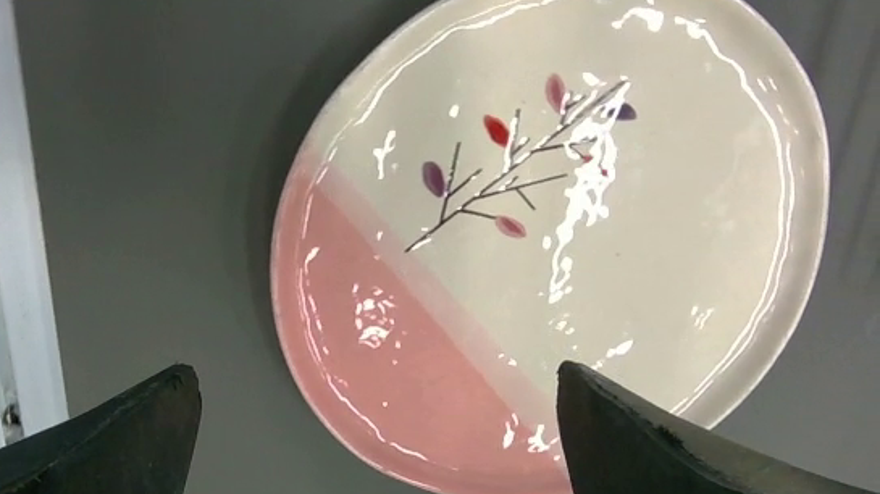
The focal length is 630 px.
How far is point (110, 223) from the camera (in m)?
0.217
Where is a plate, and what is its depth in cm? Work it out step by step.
Position in the image: (541, 234)
Edge pixels: (286, 361), (812, 92)
Span in pixels = √((812 − 286)² + (361 − 92)²) = 591 px
Physical span ≈ 21.4 cm
Distance = focal length × physical span / span in pixels = 630 × 21.4 / 591 = 22.8 cm
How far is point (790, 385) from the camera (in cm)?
28.4
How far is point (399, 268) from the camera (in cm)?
23.0
